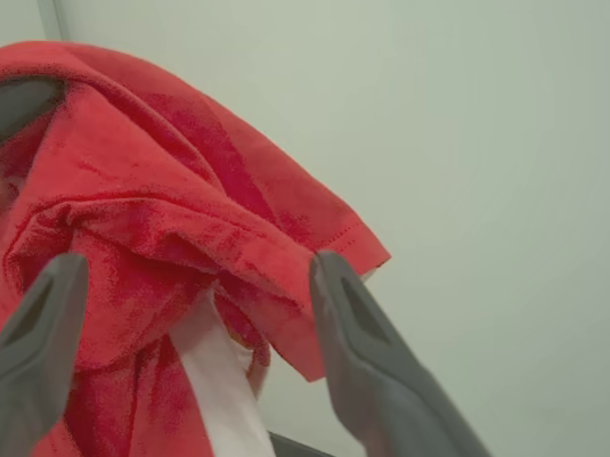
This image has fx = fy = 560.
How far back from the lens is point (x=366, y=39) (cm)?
About 58.7 cm from the camera.

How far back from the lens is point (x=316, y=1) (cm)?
About 60.2 cm from the camera.

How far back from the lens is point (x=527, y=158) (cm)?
About 54.1 cm from the camera.

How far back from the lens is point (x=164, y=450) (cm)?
About 15.3 cm from the camera.

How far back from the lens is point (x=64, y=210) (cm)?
About 14.1 cm from the camera.

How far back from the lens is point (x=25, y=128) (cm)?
About 15.8 cm from the camera.

